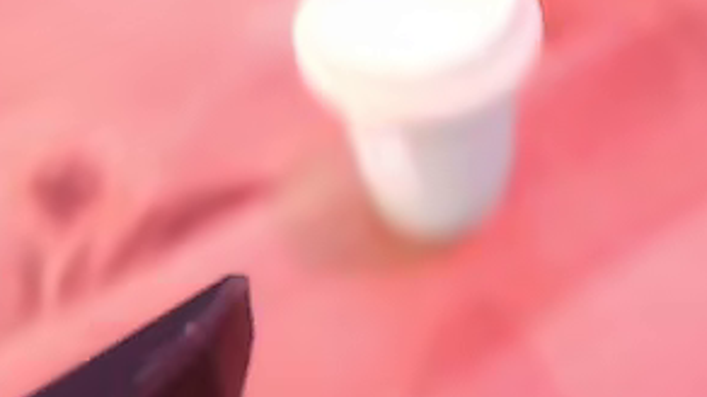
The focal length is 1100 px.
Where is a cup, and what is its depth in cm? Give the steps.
Pixel: (420, 20)
Opposite edges: (344, 122), (538, 12)
Size in pixels = √((538 − 344)² + (122 − 12)²) = 223 px
Actual size ≈ 3.2 cm
Depth = focal length × actual size ÷ size in pixels = 1100 × 3.2 ÷ 223 = 15.8 cm
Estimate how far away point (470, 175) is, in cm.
17.2
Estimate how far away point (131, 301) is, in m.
0.18
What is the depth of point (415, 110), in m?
0.15
